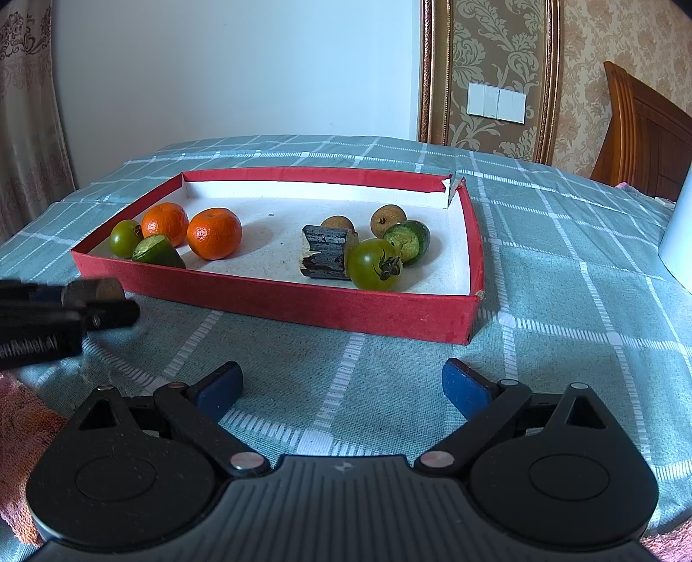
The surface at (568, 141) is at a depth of 752 mm.
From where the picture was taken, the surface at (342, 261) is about 199 mm away.
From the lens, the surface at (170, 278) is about 181 mm away.
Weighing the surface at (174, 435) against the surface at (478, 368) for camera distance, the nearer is the surface at (174, 435).
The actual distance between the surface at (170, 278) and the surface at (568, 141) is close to 1094 mm.
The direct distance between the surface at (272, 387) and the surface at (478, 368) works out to 106 mm.
